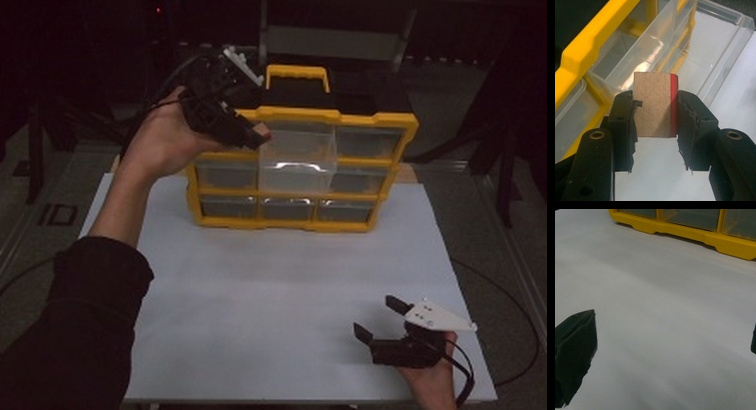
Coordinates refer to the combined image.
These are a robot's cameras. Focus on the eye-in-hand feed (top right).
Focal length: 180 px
The camera depth at point (638, 169) is 39.1 centimetres.
From where the picture was taken, the small brown block seen at (653, 104) is about 8.8 centimetres away.
The range from the camera to point (579, 120) is 18.8 centimetres.
